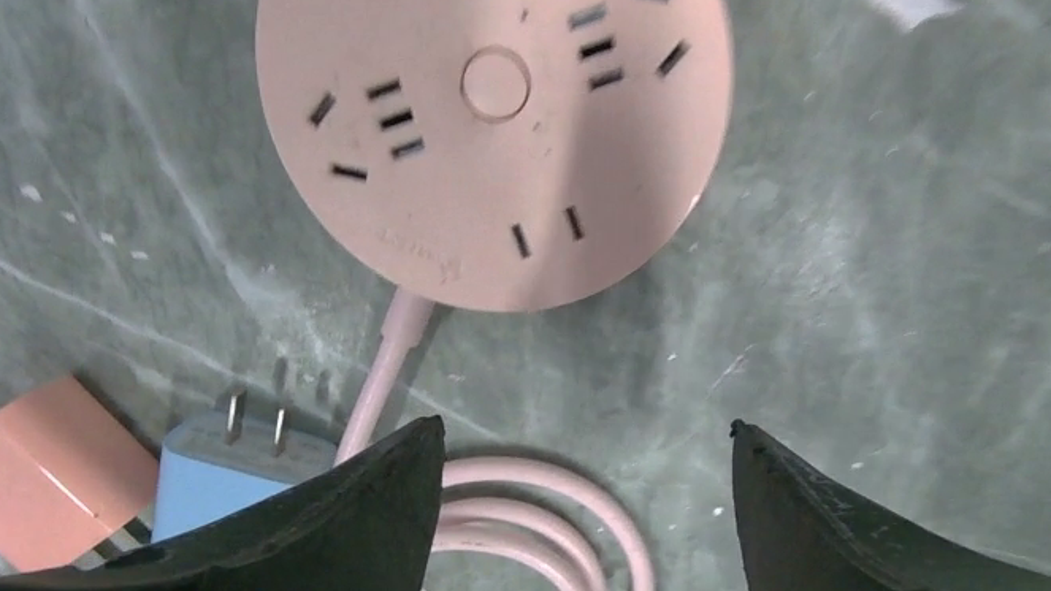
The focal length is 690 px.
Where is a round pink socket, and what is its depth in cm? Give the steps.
Pixel: (492, 118)
Edges: (275, 138), (722, 138)
Apparent size = 722 - 275 = 447 px
Real size ≈ 9.7 cm
Distance from the camera = focal length · real size / apparent size = 690 · 9.7 / 447 = 15.0 cm
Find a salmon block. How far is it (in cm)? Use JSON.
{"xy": [32, 477], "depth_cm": 17.7}
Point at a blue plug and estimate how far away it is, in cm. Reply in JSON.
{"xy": [230, 455], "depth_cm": 18.2}
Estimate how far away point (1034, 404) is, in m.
0.20
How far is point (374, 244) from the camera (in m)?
0.15
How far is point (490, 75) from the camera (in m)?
0.14
